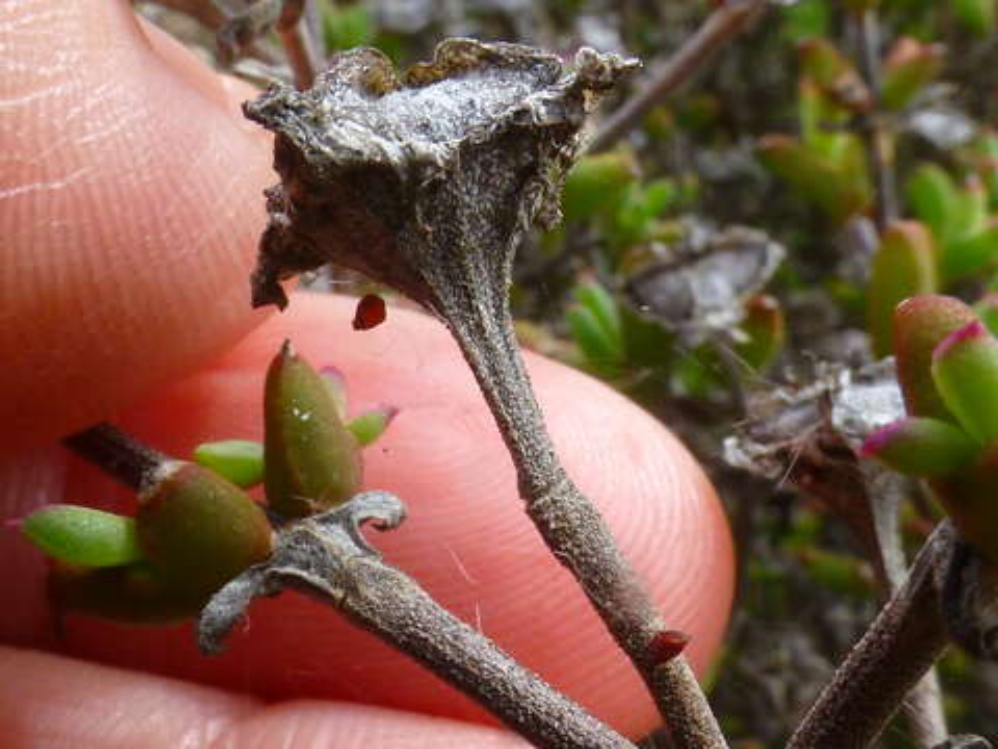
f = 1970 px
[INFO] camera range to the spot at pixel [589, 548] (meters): 0.077
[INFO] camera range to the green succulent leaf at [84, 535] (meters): 0.079
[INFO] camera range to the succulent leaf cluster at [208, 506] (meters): 0.078
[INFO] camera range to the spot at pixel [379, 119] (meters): 0.078
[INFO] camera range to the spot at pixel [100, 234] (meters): 0.088
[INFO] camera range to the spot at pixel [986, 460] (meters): 0.069
